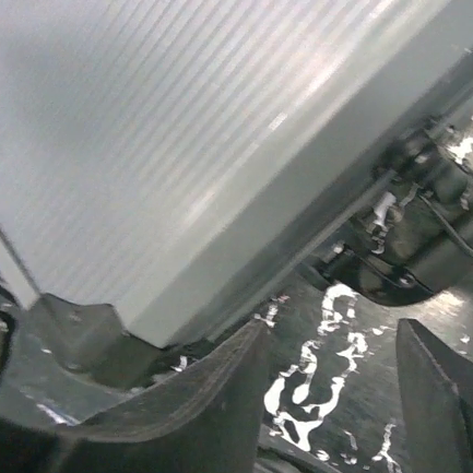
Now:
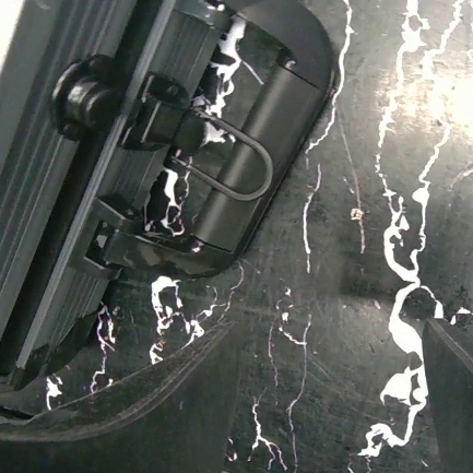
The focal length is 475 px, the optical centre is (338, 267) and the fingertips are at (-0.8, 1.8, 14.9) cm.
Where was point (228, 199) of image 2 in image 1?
[458, 250]
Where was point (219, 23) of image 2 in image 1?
out of view
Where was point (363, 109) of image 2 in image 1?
out of view
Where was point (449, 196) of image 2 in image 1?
out of view
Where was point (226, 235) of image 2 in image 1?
[437, 278]
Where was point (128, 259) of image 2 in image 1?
[342, 274]
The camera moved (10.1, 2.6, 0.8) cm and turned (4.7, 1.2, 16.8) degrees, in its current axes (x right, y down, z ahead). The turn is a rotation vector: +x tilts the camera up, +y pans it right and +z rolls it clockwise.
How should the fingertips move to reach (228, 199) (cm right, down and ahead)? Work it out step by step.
Match in image 1: (458, 250)
Lens distortion: small
Corrected for the turn = (458, 250) rotated by (-4.7, -1.2, -16.8) degrees = (443, 256)
Disparity in x = 443 - 228 = 215 px
Pixels from centre = 443 - 338 = 105 px
Depth = (focal length * move right - pixels from centre * move ahead) / disparity = (475 * 10.1 - 105 * 0.8) / 215 = (4797.5 - 84) / 215 = 4713.5 / 215 = 21.9 cm
Right of the camera = (x - centre x) * depth / focal length = (228 - 338) * 21.9 / 475 = -5.1 cm
Down from the camera = (y - centre y) * depth / focal length = (199 - 267) * 21.9 / 475 = -3.1 cm
From the fingertips = (right, down, depth) - fingertips = (-5.1, -3.1, 21.9) - (-0.8, 1.8, 14.9) = (-4.3, -4.9, 7.0) cm
Would the fingertips close on that exact spot? no
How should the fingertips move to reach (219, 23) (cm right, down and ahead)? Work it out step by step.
Match in image 1: out of view, so can't triangulate
Depth by eye: about 18.5 cm
Right of the camera = (x - centre x) * depth / focal length = (219 - 338) * 18.5 / 475 = -4.6 cm
Down from the camera = (y - centre y) * depth / focal length = (23 - 267) * 18.5 / 475 = -9.5 cm
From the fingertips = (right, down, depth) - fingertips = (-4.6, -9.5, 18.5) - (-0.8, 1.8, 14.9) = (-3.8, -11.3, 3.6) cm
Would the fingertips close on that exact spot? no
